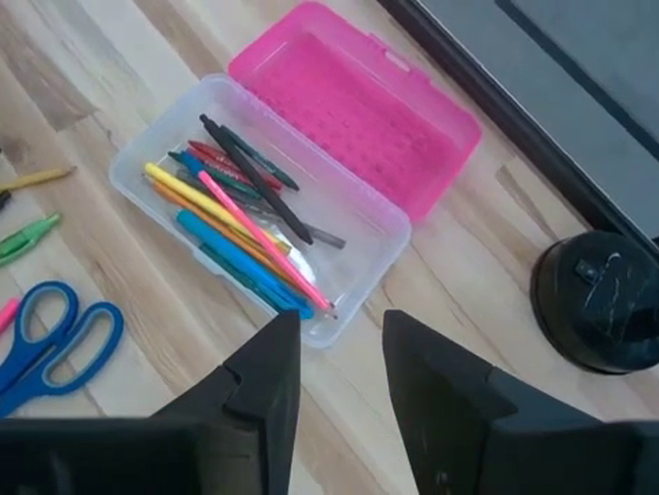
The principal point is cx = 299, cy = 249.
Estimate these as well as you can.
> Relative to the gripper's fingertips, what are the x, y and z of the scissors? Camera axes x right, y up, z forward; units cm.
(-20.3, -7.2, 19.4)
